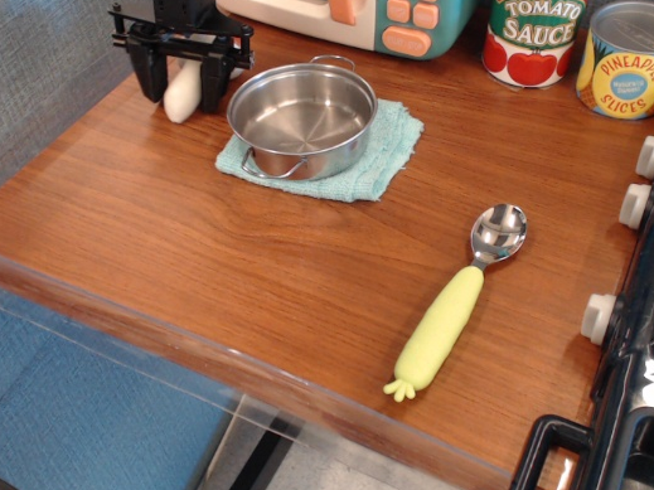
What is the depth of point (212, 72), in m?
0.53
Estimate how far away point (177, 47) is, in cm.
53.6
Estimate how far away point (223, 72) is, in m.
0.53
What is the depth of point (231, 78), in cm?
56.1
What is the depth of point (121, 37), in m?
0.54
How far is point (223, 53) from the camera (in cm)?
52.4
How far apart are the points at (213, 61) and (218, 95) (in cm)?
2.8
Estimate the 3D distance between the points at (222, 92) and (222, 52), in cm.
3.1
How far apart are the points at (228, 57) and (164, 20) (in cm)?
4.8
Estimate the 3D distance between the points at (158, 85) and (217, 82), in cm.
5.6
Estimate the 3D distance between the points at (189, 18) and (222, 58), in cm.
3.4
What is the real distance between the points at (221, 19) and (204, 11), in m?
0.01
